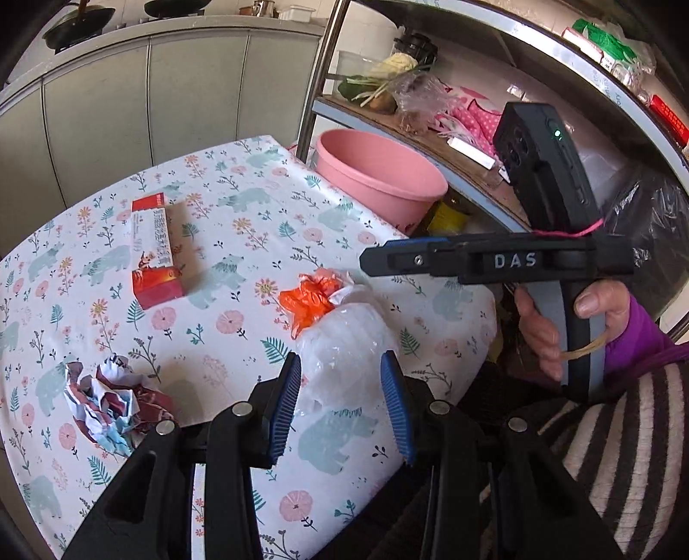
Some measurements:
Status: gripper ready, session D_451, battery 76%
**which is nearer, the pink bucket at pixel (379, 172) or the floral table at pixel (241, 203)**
The floral table

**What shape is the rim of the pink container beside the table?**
Round

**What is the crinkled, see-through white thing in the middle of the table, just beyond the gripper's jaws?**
A plastic bag

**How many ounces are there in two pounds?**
There are 32 ounces in two pounds.

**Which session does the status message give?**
D_451

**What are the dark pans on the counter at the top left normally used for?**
Cooking food

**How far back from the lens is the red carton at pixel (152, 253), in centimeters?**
18.4 cm

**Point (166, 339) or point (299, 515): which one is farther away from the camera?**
Point (166, 339)

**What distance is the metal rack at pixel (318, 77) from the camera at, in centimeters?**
55.4 cm

